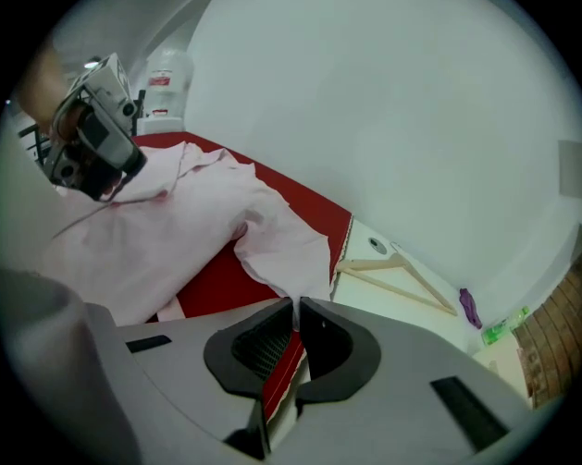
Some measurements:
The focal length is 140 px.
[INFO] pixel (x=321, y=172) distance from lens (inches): 19
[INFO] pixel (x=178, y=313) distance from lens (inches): 4
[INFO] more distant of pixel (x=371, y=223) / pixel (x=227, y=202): pixel (x=371, y=223)
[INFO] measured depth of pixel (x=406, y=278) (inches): 11
